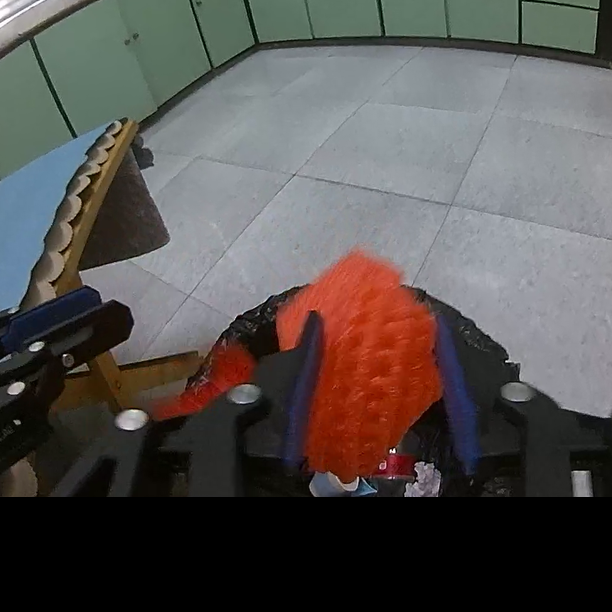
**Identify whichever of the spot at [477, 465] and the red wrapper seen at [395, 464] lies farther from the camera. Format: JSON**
{"value": "red wrapper seen at [395, 464]"}

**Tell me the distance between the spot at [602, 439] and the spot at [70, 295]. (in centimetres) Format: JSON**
{"value_cm": 21.5}

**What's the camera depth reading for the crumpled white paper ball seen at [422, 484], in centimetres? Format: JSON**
{"value_cm": 39.5}

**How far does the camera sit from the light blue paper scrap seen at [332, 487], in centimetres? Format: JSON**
{"value_cm": 43.8}

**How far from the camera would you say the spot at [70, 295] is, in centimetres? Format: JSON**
{"value_cm": 17.1}

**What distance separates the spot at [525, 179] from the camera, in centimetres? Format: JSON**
{"value_cm": 89.6}

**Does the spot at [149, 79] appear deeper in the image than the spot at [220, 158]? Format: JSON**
{"value": true}

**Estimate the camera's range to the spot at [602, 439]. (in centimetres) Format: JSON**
{"value_cm": 5.3}

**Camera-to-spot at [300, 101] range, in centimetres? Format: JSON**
{"value_cm": 154.9}

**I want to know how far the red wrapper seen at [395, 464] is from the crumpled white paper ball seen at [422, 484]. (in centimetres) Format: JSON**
{"value_cm": 4.8}

